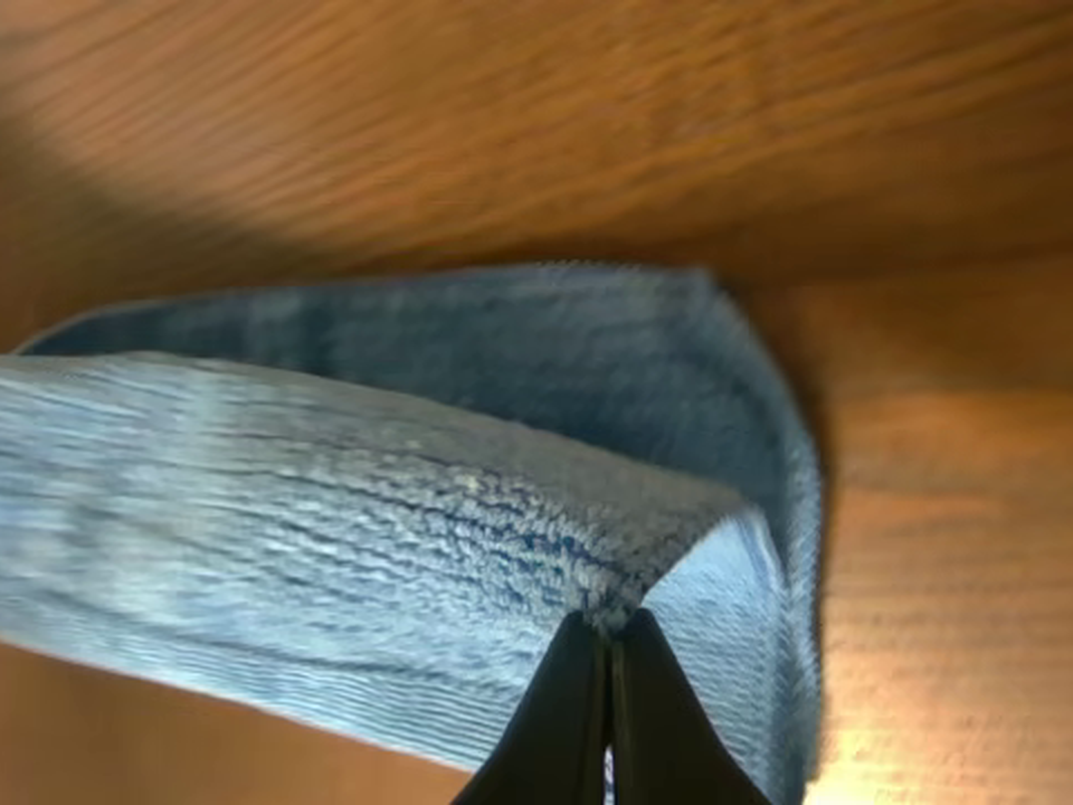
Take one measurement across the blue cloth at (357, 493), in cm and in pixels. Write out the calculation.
Actual size ≈ 13.2 cm
Opposite edges: (339, 730), (375, 282)
Apparent size = √((375 − 339)² + (730 − 282)²) = 449 px
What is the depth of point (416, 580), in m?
0.183
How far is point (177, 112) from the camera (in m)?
0.246
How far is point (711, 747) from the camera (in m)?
0.061
